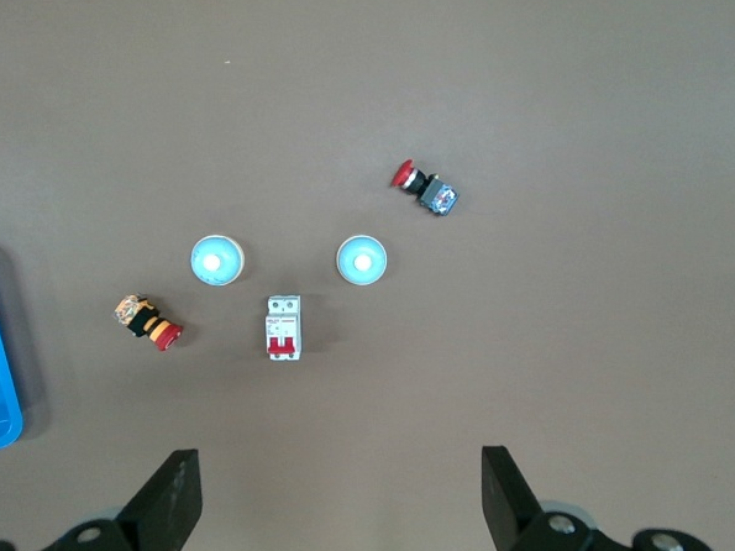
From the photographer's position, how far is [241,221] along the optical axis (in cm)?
60.7

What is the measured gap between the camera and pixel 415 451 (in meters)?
0.664

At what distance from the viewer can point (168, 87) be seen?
58.0cm

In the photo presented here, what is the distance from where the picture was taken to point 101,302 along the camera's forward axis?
0.612 meters

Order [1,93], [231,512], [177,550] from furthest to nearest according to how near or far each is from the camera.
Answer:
[231,512] → [1,93] → [177,550]

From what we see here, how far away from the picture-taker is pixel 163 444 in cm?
64.4

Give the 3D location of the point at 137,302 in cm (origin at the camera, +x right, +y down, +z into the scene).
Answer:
(-28.5, 3.3, 59.3)

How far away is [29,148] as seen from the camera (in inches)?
22.92

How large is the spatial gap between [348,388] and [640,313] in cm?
41.4

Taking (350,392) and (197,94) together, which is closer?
(197,94)

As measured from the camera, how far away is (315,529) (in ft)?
2.209

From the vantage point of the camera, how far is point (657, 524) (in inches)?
27.55

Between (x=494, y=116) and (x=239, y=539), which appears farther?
(x=239, y=539)

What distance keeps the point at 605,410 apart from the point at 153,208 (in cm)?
67.0

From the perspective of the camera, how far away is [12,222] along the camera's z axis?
1.946 ft

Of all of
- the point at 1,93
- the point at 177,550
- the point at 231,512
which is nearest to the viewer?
the point at 177,550

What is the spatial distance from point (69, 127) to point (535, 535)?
2.187 feet

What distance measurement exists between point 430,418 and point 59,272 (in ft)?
1.707

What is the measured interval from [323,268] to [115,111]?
12.41 inches

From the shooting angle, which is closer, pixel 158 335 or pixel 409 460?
pixel 158 335

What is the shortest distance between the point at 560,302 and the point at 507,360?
0.349 ft

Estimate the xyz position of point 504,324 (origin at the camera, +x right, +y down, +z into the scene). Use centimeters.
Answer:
(18.5, 6.6, 64.3)

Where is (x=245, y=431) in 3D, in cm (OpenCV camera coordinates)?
(-16.6, 21.3, 64.7)
